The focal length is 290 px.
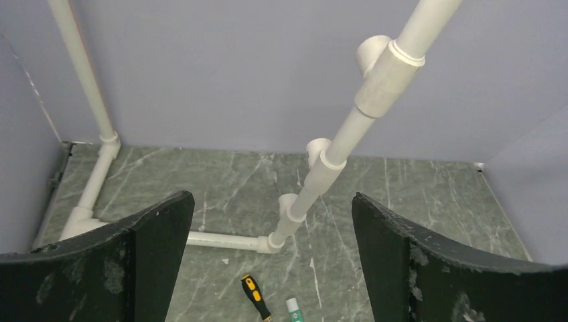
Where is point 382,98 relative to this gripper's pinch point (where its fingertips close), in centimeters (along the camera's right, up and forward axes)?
(9.4, 7.4, 10.5)

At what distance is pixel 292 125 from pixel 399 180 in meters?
0.347

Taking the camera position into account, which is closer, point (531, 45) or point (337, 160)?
point (337, 160)

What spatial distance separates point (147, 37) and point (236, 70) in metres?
0.161

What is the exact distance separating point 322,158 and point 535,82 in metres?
0.654

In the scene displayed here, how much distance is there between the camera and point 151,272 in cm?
10.2

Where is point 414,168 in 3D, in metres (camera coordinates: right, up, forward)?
(0.382, -0.015, 0.840)

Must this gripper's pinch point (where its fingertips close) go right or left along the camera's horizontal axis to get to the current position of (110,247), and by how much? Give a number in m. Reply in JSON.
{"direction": "left", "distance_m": 0.042}

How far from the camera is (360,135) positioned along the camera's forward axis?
301 mm

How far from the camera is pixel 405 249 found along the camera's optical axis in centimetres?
8.4

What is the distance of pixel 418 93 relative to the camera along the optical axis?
0.656 metres

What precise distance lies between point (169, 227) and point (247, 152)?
0.615 metres

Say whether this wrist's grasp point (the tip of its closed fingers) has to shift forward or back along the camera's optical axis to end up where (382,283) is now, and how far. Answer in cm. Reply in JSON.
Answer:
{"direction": "back", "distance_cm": 4.5}

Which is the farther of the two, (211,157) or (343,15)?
(211,157)

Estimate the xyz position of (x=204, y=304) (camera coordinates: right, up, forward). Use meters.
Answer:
(-0.141, -0.253, 0.515)

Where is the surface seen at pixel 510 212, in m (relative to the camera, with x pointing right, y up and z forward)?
(0.679, -0.148, 0.857)

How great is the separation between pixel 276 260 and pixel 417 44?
0.487 meters

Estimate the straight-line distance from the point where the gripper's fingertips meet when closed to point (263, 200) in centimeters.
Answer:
52.0

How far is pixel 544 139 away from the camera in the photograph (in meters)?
0.781

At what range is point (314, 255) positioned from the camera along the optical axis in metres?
0.617

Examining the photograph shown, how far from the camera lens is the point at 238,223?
617 mm

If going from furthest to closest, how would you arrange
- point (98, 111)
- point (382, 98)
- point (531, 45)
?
1. point (531, 45)
2. point (98, 111)
3. point (382, 98)

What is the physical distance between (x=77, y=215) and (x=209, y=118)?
31.0 cm

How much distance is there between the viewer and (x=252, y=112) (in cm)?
64.5

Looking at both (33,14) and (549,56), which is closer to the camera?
(33,14)

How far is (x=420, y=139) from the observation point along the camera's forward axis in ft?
2.611

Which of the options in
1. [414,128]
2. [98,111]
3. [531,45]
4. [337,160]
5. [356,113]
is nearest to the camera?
[356,113]
